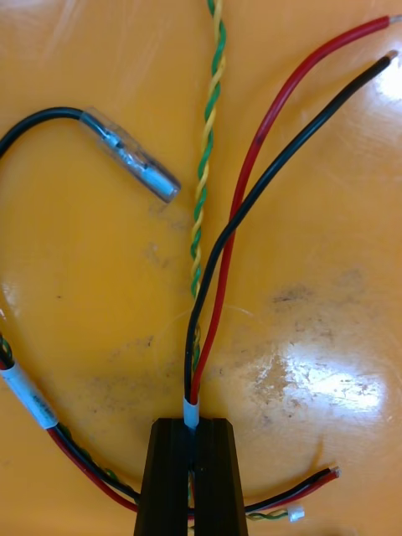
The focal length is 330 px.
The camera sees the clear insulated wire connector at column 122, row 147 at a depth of 2.5 inches.
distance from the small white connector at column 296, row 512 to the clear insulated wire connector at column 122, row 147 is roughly 5.1 inches
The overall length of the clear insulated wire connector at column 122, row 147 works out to 0.9 inches.
